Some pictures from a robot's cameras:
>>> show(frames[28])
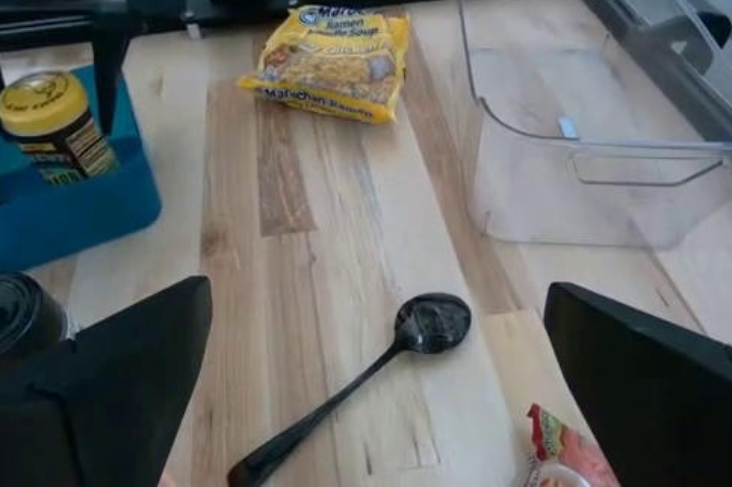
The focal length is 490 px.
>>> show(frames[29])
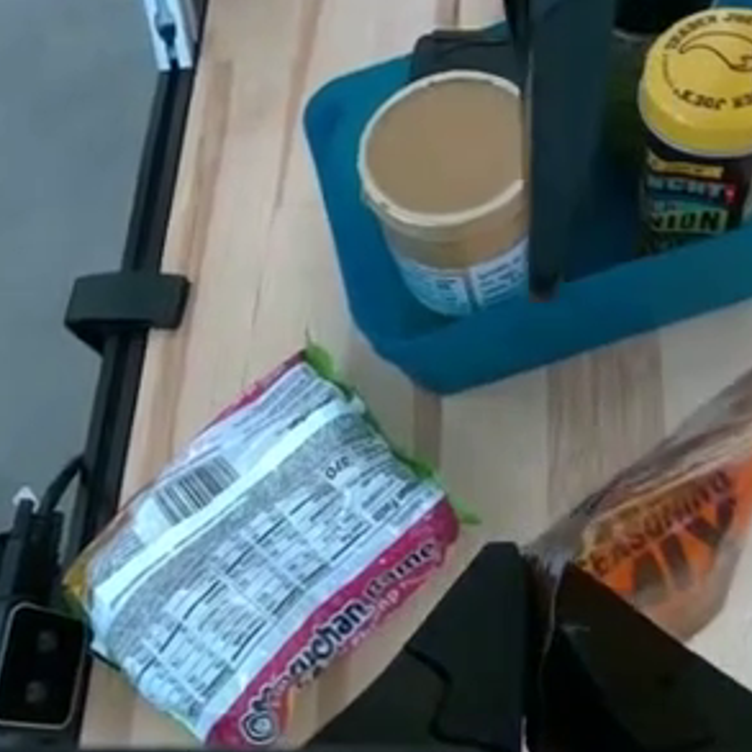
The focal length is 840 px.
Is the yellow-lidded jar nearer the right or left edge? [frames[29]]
right
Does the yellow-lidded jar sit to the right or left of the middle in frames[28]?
left
